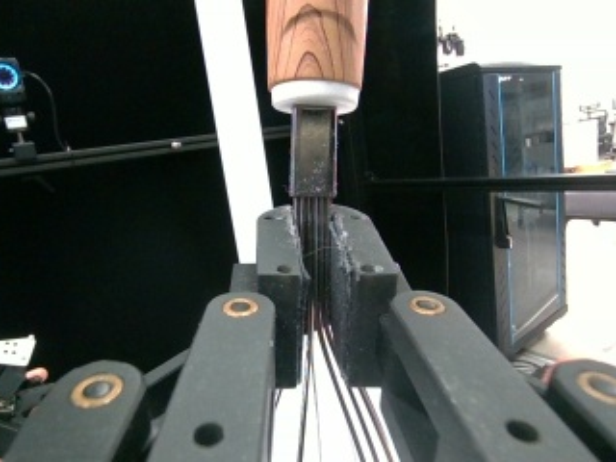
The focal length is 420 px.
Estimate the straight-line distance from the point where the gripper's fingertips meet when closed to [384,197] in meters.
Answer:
1.474

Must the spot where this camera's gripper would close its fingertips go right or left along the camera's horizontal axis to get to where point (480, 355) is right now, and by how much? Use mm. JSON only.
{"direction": "right", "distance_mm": 22}

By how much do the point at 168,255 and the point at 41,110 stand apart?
505mm

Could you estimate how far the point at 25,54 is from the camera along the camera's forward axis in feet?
3.283

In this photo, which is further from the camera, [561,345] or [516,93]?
[561,345]

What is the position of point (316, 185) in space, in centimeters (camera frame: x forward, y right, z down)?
(10.2, 0.2, -1.1)

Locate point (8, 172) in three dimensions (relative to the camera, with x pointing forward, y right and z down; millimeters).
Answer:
(939, -702, -138)

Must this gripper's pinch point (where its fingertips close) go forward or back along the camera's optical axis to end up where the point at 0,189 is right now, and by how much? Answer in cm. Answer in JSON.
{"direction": "forward", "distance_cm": 86.6}

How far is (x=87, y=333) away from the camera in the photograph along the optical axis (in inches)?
43.87

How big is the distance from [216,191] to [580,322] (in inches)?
68.49

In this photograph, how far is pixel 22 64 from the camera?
0.997 m

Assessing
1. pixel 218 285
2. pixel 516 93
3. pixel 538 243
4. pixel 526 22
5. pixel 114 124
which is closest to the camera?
pixel 114 124

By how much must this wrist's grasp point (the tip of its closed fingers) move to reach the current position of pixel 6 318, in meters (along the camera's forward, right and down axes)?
(0.891, -0.758, 0.213)

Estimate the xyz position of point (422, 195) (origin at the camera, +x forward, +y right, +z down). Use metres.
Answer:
(1.457, 0.391, -0.122)

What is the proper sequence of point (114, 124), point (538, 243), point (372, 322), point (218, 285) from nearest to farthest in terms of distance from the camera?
point (372, 322)
point (114, 124)
point (218, 285)
point (538, 243)

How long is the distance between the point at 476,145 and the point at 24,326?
55.74 inches

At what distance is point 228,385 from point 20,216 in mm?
1190

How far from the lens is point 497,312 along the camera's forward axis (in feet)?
4.994

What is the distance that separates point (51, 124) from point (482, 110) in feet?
4.107

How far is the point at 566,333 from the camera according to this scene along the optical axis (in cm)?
187.2

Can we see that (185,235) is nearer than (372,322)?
No

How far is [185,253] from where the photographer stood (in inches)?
49.82

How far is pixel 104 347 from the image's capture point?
1.142 metres

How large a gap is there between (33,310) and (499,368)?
4.058 feet

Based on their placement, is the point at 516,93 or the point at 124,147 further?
the point at 516,93

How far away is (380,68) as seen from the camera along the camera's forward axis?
1.408 m

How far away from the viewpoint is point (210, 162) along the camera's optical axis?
129.2 centimetres
